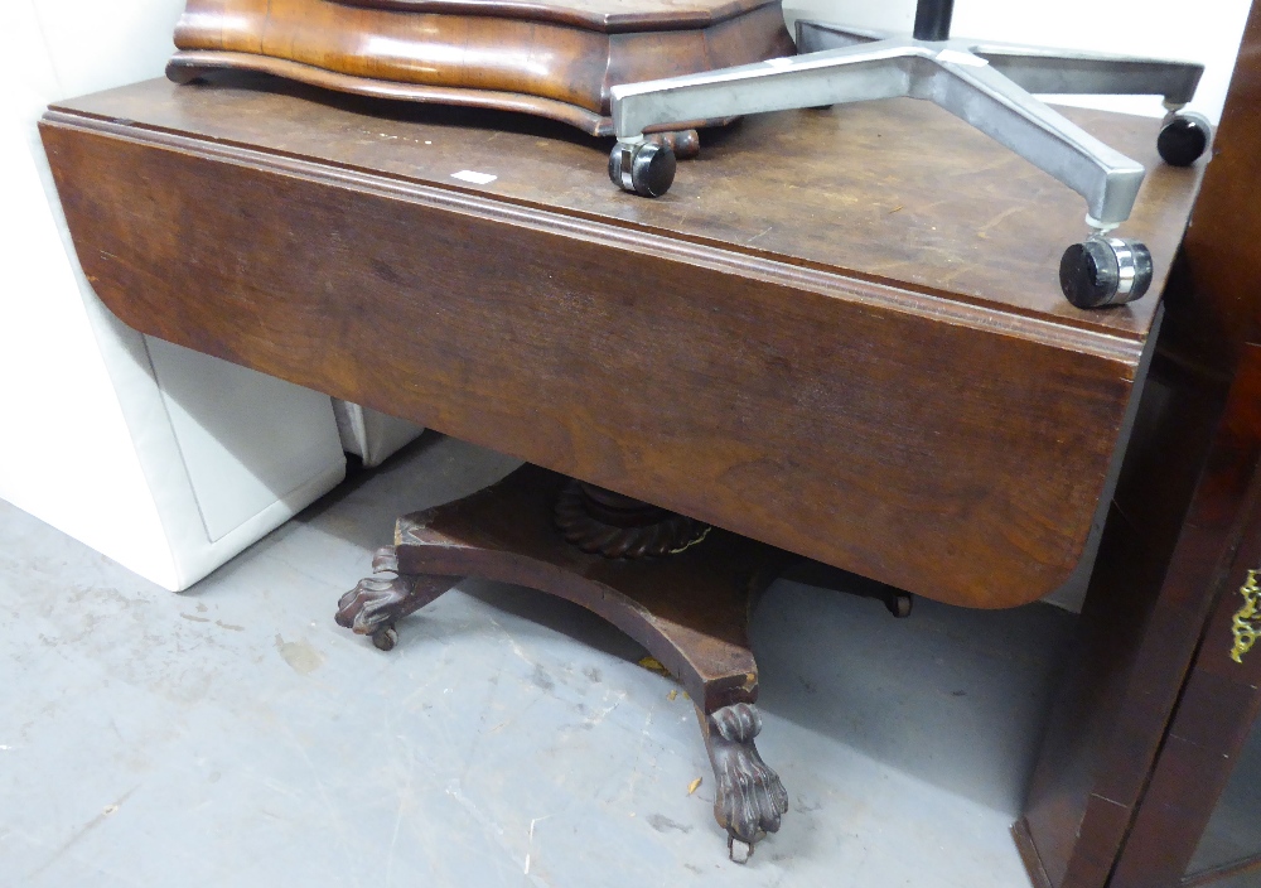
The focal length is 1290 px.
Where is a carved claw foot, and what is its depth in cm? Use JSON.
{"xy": [743, 780], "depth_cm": 130.2}
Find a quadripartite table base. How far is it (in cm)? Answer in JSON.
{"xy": [619, 587], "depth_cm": 142.6}
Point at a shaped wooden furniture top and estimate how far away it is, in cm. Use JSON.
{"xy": [660, 314], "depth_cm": 106.0}
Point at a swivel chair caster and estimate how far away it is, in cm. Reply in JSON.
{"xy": [1105, 271], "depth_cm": 92.0}
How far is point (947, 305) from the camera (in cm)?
96.5
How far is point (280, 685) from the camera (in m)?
1.524
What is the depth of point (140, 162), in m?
1.284
